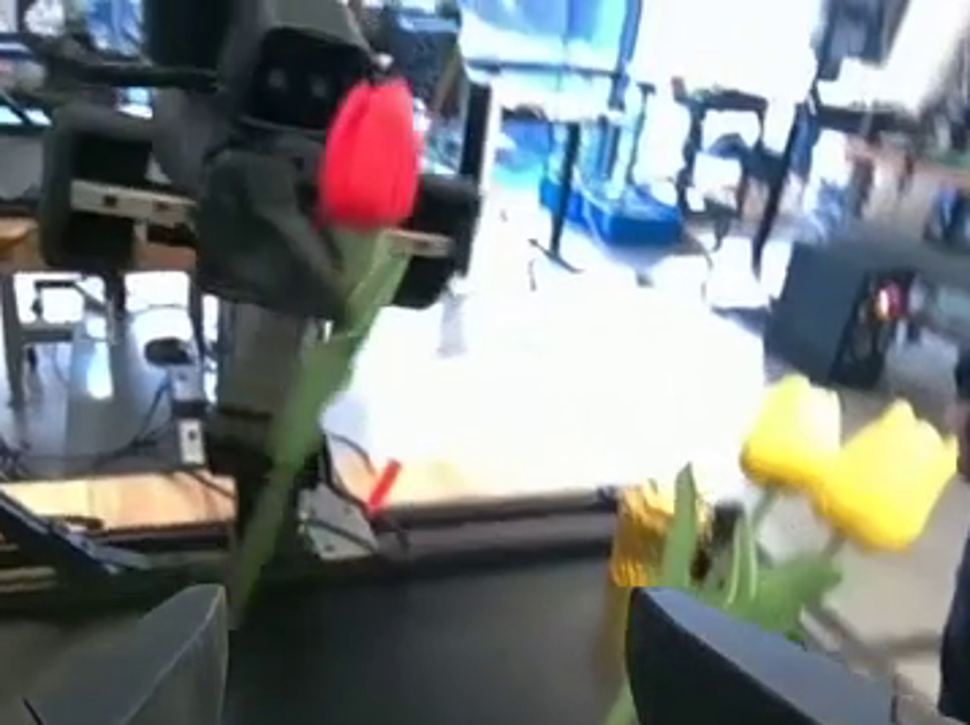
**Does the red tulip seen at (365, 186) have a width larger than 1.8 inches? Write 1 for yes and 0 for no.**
0

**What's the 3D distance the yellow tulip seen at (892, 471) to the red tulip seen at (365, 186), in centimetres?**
approximately 20 centimetres

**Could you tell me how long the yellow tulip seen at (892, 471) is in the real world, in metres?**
approximately 0.05 metres

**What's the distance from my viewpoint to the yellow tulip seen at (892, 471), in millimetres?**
approximately 301 millimetres

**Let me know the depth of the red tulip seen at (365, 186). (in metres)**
approximately 0.28 metres

